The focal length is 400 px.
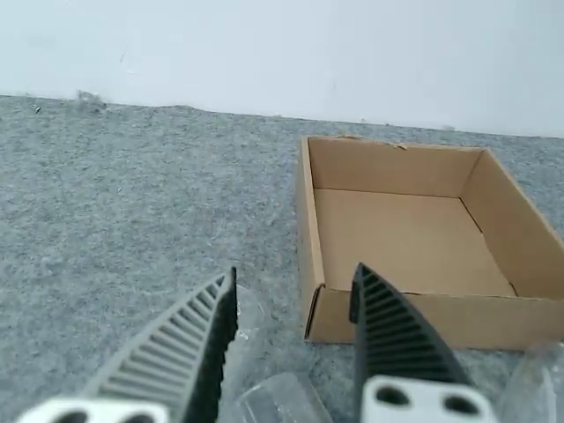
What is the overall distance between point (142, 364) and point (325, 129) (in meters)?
0.397

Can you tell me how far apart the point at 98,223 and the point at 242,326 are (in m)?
0.145

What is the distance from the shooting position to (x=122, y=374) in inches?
3.22

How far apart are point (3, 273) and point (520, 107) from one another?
529 millimetres

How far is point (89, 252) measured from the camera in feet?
0.927

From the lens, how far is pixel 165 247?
29.2 centimetres

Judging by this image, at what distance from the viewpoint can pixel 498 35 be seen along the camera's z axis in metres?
0.415

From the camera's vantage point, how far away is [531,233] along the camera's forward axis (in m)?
0.267

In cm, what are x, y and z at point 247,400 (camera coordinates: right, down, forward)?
(-1.8, 9.9, 21.1)

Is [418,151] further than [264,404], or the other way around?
[418,151]

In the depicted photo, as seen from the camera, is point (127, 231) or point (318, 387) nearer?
point (318, 387)

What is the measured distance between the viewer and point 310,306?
0.218 meters

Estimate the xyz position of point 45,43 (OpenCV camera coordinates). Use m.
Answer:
(-0.250, -0.179, 0.420)

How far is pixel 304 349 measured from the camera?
9.30 inches

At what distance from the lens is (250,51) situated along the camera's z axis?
0.426 metres

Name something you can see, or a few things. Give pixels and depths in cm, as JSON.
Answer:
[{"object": "box", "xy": [476, 323], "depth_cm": 22.5}]

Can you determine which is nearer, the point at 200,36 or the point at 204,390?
the point at 204,390

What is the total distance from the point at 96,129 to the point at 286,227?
0.237 metres
